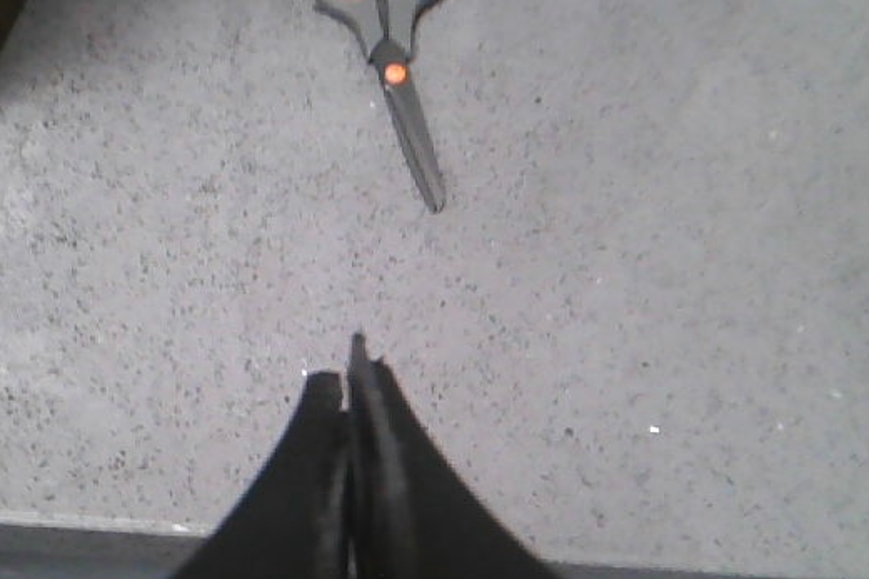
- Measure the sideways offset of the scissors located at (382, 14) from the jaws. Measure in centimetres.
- 1.7 centimetres to the right
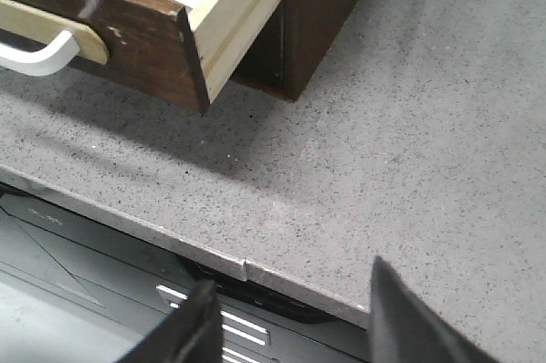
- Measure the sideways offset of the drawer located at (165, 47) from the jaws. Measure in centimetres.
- 7.3 centimetres to the left
